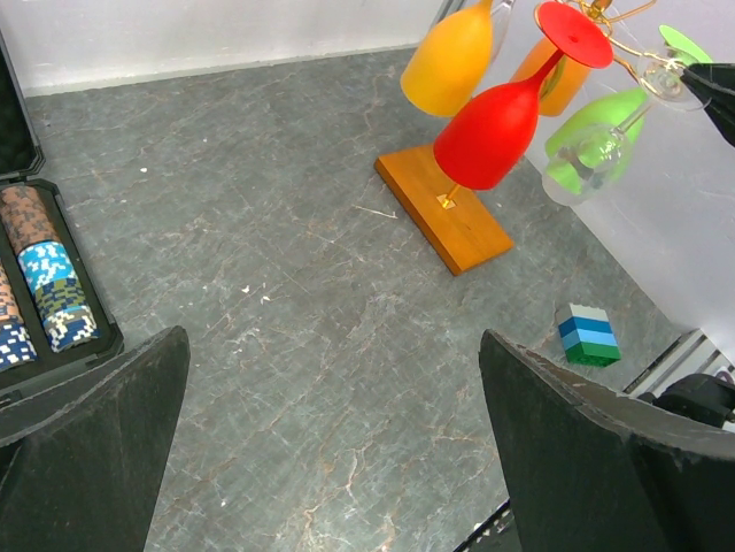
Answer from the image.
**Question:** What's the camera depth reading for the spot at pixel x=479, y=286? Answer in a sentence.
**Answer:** The range from the camera to the spot at pixel x=479, y=286 is 707 mm.

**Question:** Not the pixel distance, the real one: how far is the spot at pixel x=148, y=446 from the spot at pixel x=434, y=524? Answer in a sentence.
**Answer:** The spot at pixel x=434, y=524 lies at a distance from the spot at pixel x=148, y=446 of about 467 mm.

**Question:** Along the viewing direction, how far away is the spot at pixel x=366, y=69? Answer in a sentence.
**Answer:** Relative to the camera, the spot at pixel x=366, y=69 sits at a depth of 883 mm.

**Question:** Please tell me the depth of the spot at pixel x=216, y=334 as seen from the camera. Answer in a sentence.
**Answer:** Relative to the camera, the spot at pixel x=216, y=334 sits at a depth of 527 mm.

